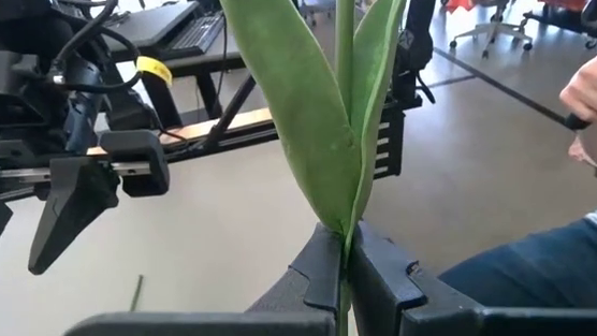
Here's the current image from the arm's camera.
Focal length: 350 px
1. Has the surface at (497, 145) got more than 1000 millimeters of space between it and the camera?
yes
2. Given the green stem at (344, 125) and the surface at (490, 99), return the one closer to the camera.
The green stem at (344, 125), I think.
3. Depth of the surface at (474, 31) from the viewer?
I'd estimate 3312 millimeters.
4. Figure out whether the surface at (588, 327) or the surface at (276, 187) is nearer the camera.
I'd say the surface at (588, 327).
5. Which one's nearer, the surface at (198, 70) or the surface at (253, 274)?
The closer one is the surface at (253, 274).
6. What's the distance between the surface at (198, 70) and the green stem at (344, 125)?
It comes to 1202 millimeters.
